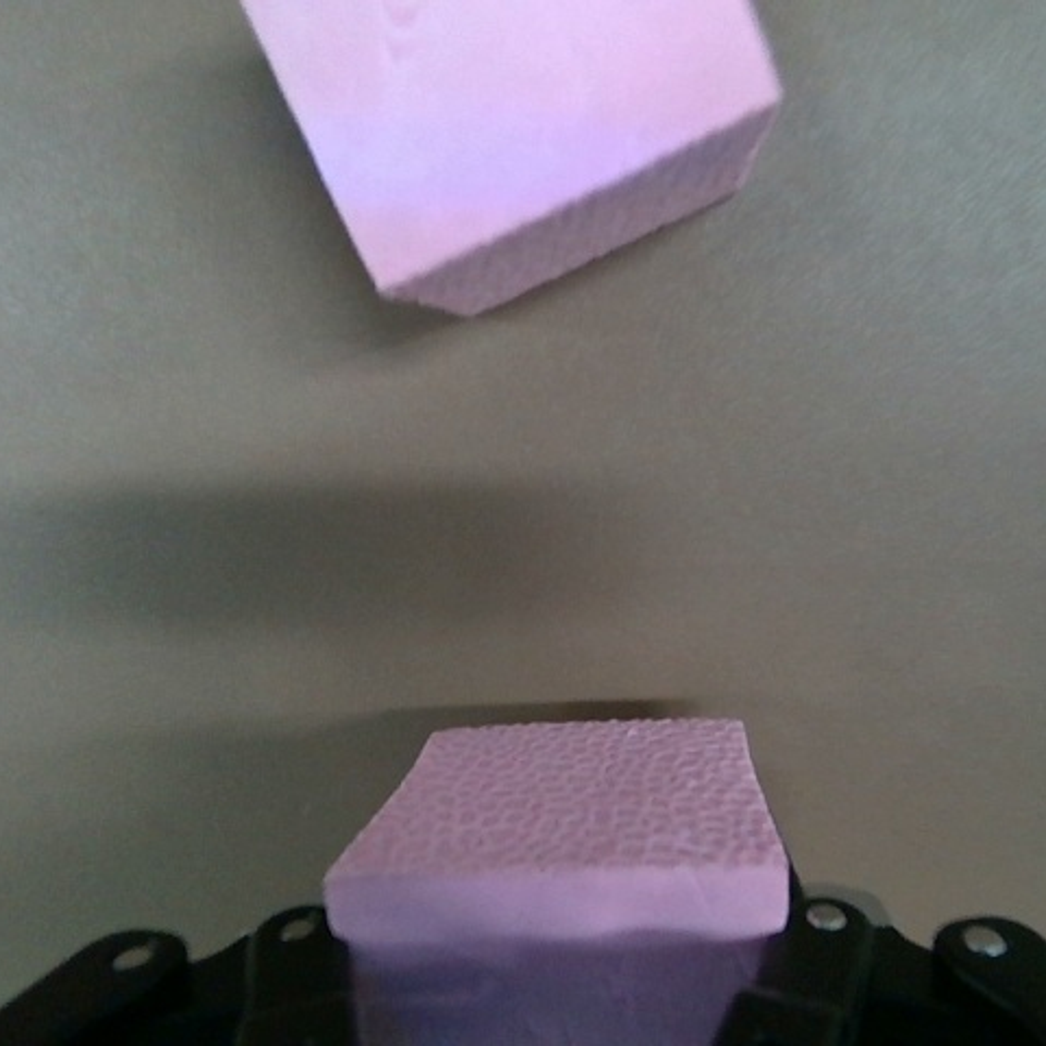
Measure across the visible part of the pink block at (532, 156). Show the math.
True size ≈ 6.4 cm
Edge pixels: (314, 156), (752, 156)
Size in pixels = 752 - 314 = 438 px
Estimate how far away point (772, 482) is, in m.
0.177
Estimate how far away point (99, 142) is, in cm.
16.7
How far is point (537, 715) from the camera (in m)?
0.188
